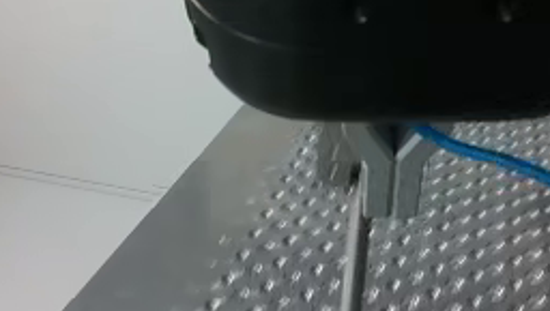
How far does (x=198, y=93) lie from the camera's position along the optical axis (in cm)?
143.5

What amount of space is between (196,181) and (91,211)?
1.26 metres

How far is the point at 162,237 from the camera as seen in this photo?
14.08 inches

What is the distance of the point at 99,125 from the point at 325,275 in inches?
51.63

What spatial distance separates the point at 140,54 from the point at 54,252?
0.47m

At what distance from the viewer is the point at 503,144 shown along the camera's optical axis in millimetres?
460

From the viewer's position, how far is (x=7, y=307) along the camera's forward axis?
1.33m

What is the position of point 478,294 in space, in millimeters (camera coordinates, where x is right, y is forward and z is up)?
(101, 318, -70)

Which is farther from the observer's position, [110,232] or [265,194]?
[110,232]

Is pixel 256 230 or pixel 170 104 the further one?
pixel 170 104

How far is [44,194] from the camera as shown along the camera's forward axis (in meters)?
1.66

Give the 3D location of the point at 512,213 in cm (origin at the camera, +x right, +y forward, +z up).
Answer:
(14.3, 38.3, -3.5)

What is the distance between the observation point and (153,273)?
0.33 meters

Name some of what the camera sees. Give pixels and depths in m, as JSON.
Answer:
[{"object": "thin post", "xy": [351, 305], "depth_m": 0.241}]

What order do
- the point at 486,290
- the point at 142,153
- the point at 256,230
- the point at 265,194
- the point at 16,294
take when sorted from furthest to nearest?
the point at 142,153
the point at 16,294
the point at 265,194
the point at 256,230
the point at 486,290

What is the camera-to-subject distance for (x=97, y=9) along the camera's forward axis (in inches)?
55.30

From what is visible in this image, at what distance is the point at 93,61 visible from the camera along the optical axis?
58.09 inches

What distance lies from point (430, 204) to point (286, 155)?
0.340ft
